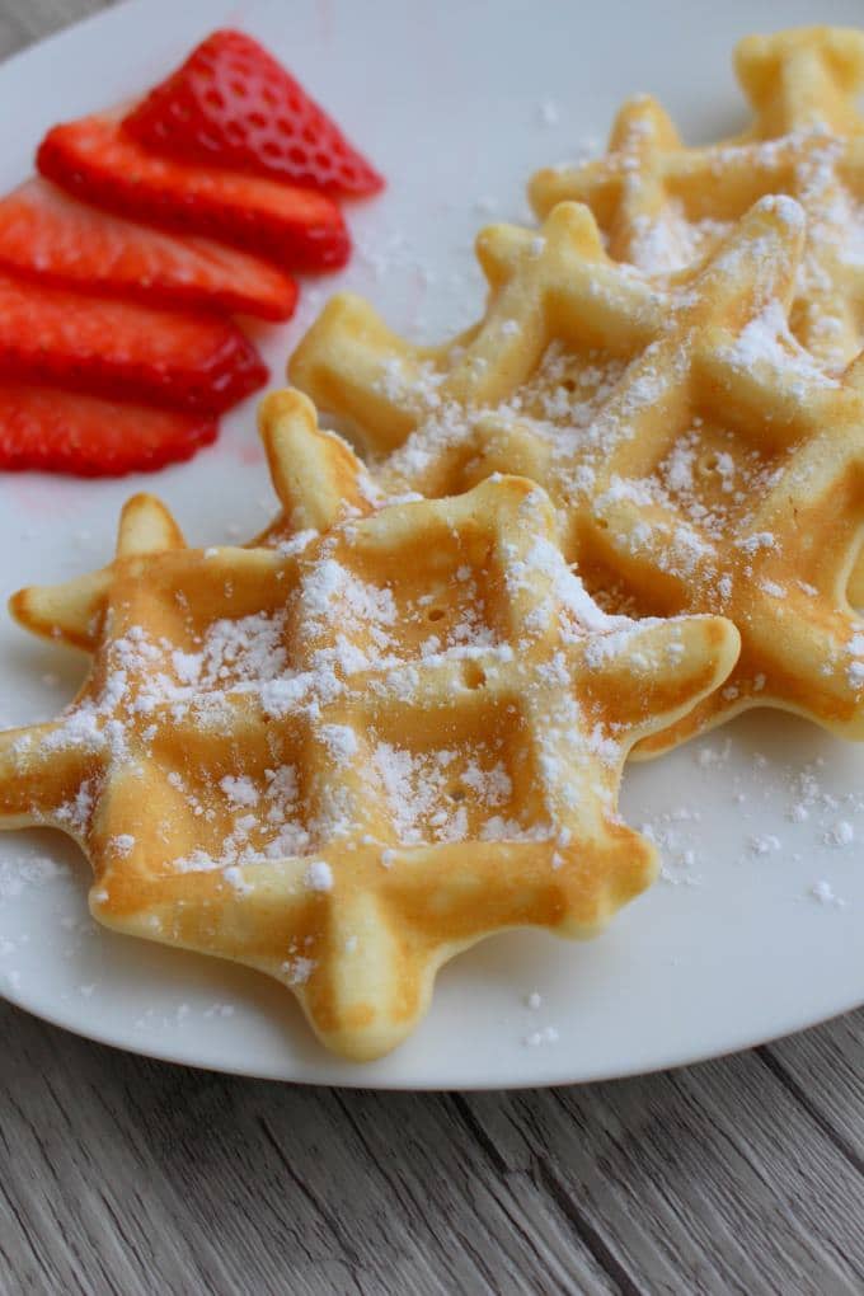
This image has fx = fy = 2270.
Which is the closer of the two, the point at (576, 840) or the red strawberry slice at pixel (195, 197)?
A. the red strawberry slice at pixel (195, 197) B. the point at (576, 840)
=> B. the point at (576, 840)
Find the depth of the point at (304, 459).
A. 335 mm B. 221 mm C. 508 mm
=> B. 221 mm
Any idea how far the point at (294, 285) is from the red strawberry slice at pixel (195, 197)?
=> 15 mm
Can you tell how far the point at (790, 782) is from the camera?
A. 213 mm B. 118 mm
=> A. 213 mm
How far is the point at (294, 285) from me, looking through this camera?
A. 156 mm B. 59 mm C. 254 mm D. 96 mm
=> C. 254 mm
